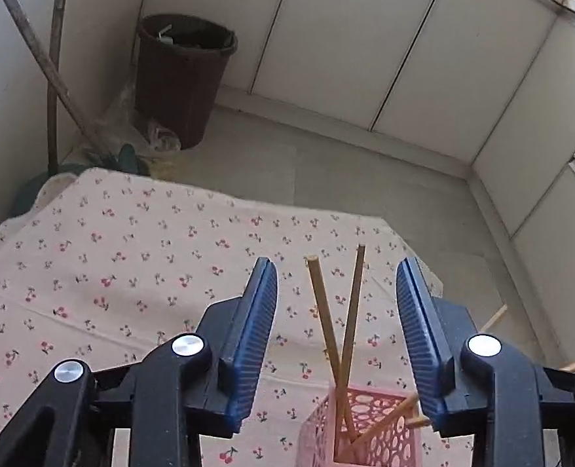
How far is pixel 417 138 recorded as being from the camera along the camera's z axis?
49.93 inches

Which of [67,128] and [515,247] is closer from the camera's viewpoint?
[67,128]

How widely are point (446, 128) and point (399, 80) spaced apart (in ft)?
0.805

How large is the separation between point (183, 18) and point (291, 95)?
410mm

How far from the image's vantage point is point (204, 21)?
3.197 ft

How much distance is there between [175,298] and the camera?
0.423 m

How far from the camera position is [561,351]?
773 mm

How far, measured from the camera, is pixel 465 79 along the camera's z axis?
1101 mm

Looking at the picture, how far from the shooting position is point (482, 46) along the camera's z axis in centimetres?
101.6

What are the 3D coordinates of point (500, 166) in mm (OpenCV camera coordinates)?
(682, -203, 1161)

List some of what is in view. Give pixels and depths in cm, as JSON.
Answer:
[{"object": "pink holder", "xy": [363, 441], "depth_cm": 30.5}, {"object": "bench", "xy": [78, 268], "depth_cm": 41.0}]

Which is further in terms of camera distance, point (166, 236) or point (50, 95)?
point (50, 95)

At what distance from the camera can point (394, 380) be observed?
432 millimetres

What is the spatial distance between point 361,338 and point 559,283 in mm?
688

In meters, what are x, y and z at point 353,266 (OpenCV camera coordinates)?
(0.087, 0.046, 0.539)

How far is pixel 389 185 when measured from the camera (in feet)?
4.039

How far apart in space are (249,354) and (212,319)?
0.58 inches

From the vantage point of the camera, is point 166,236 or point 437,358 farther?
point 166,236
